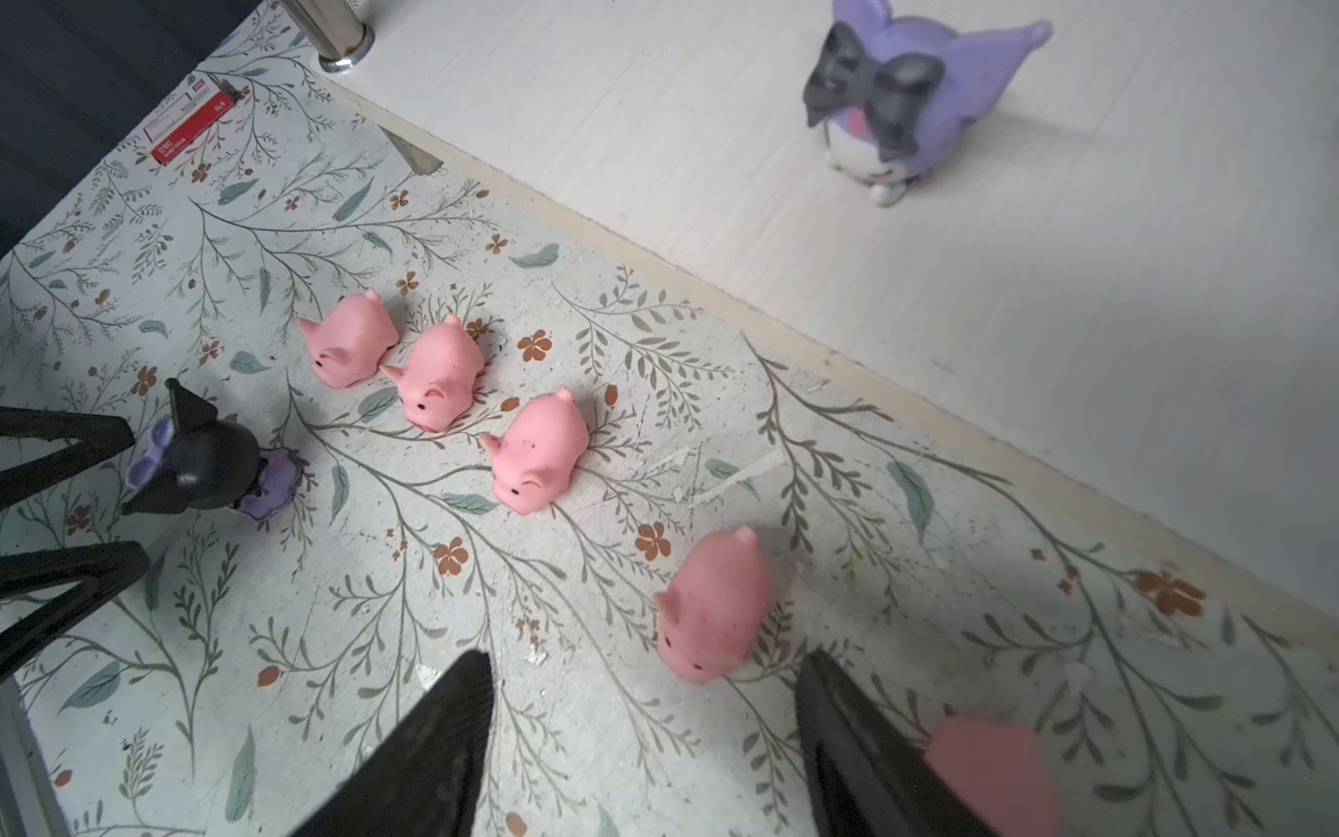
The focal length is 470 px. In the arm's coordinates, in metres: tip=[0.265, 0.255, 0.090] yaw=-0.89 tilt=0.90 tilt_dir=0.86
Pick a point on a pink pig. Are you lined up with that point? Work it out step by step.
Pink pig: at (713, 602)
Going straight down, the gripper lands at: (681, 659)
Gap right in the picture ~ 0.011 m
Gap up in the picture ~ 0.015 m
Picture right, in the arm's axes = (cos(yaw), sin(yaw)) = (cos(-0.89), sin(-0.89)) = (0.629, -0.777)
Picture up, in the arm's axes = (-sin(yaw), cos(yaw)) = (0.777, 0.629)
Move = gap right * picture right + gap up * picture up = 0.011 * (0.629, -0.777) + 0.015 * (0.777, 0.629) = (0.019, 0.001) m
New position = tip + move = (0.265, 0.255) + (0.019, 0.001) = (0.284, 0.256) m
Length of the move = sqrt(0.019**2 + 0.001**2) = 0.019 m
Lined up (within 0.02 m)? 0.019 < 0.02, so yes
